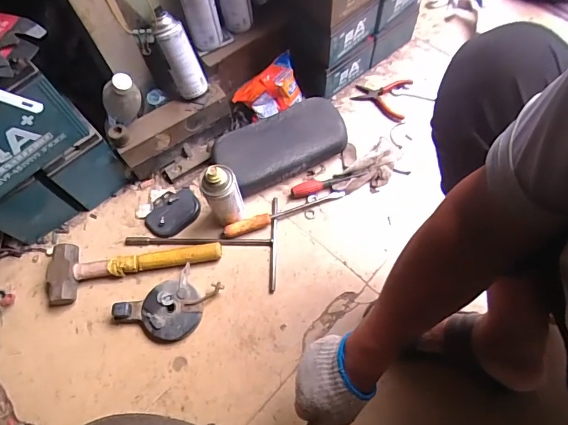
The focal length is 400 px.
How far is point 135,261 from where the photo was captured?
77.5 cm

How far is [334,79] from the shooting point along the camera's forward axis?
93.6 centimetres

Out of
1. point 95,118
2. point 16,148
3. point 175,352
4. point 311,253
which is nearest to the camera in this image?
point 16,148

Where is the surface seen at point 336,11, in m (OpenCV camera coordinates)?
(0.100, -0.386, 0.764)

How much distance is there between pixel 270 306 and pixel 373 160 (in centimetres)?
37.8

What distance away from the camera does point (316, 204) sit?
84.1 centimetres

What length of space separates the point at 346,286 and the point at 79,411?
53.4 cm

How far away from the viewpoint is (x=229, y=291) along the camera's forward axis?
2.539ft

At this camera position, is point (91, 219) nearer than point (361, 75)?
Yes

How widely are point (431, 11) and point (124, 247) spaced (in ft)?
3.304

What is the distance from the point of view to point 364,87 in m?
0.986

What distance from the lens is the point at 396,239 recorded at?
0.813m

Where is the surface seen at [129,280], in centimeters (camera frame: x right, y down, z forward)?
(-30.7, 13.5, 79.0)

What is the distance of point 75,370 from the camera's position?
73.5 cm

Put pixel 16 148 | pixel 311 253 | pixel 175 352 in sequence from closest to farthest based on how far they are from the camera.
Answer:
pixel 16 148
pixel 175 352
pixel 311 253

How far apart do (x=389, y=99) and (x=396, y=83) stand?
0.050 m

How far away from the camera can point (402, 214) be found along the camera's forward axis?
0.841 m

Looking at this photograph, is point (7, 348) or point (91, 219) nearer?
point (7, 348)

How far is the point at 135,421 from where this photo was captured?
57.7 cm

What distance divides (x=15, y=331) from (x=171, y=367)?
316mm

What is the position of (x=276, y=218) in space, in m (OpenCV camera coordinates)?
(-0.016, 0.013, 0.823)

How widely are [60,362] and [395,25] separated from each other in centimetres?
102.3

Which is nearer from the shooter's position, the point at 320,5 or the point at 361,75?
the point at 320,5
